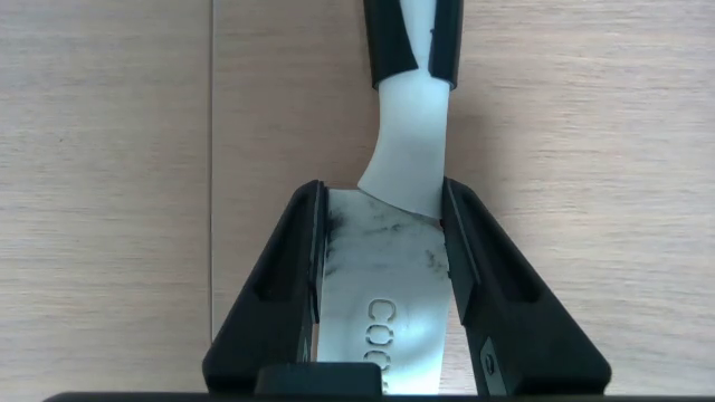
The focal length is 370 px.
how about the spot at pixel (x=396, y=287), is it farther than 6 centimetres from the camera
yes

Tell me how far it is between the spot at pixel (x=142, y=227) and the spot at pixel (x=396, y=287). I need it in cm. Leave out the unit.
10.9

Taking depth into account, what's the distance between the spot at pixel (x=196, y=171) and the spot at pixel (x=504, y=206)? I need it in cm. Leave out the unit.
12.6

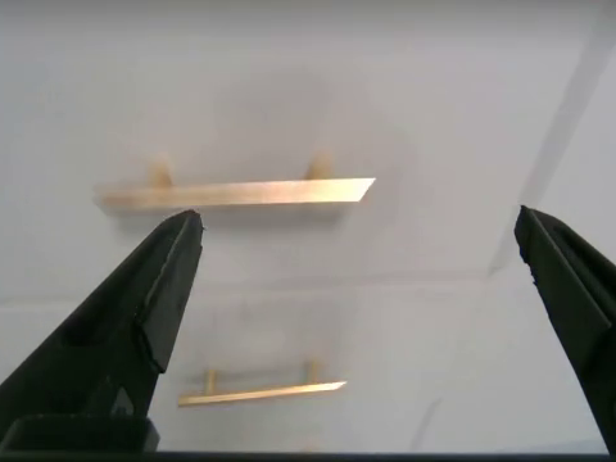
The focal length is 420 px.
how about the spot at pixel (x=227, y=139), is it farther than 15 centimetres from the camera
yes

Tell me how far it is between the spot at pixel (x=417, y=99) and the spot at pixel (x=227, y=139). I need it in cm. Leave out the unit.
11.1

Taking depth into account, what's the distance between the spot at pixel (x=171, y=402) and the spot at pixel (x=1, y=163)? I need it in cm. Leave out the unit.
27.7

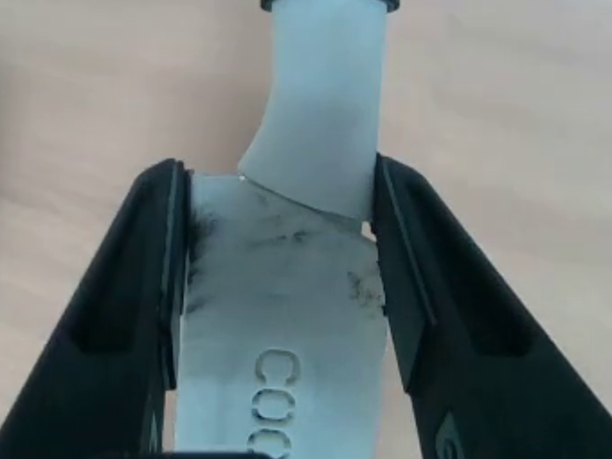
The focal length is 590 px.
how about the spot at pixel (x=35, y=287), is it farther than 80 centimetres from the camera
no

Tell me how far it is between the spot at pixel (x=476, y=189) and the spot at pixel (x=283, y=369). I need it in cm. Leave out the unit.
35.6

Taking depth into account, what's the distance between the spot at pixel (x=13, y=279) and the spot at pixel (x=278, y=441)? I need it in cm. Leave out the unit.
34.9

